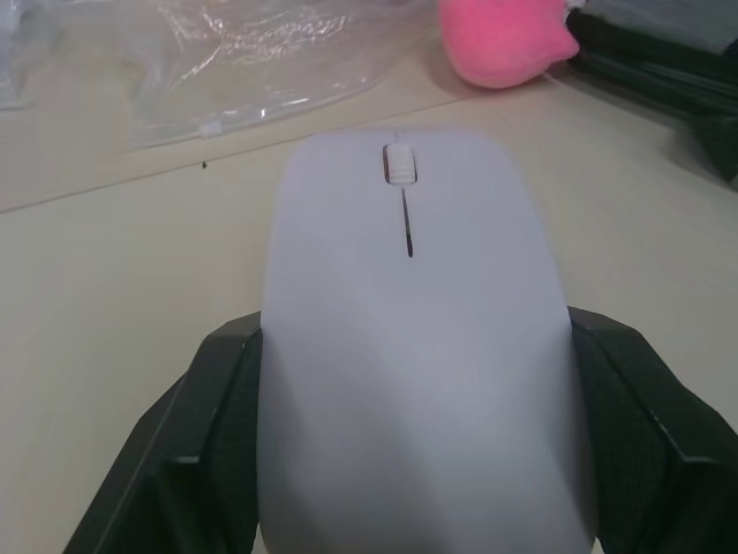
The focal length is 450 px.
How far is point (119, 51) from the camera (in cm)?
28.0
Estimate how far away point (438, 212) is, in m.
0.096
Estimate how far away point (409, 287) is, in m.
0.084
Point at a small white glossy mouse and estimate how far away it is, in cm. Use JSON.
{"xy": [423, 426], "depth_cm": 7.2}
